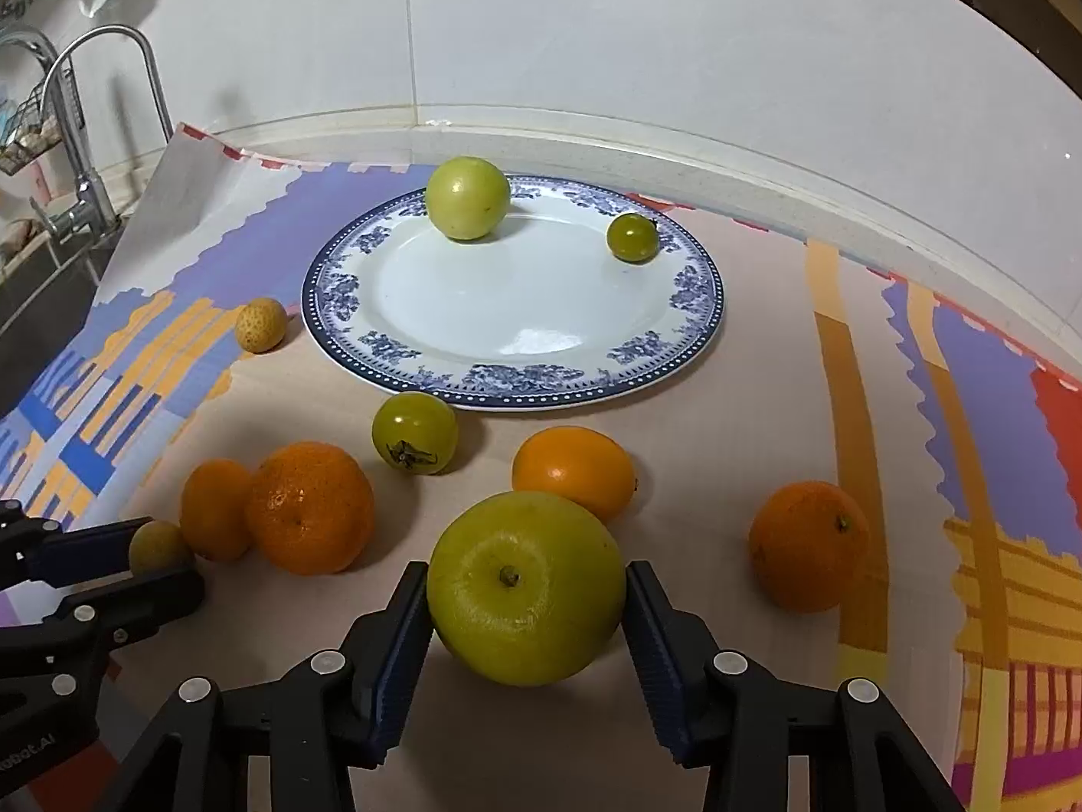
Question: To be at the blue-rimmed plate at <523, 317>, must the large green fruit at <527, 573> go farther from the camera or closer to it?
Answer: Farther

Question: With the blue-rimmed plate at <523, 317> as the reference, is the large green fruit at <527, 573> down or up on screen?
Answer: Down

Question: Looking at the gripper camera image, is the large green fruit at <527, 573> narrower than 2.5 centimeters? Reply YES or NO.
Answer: NO

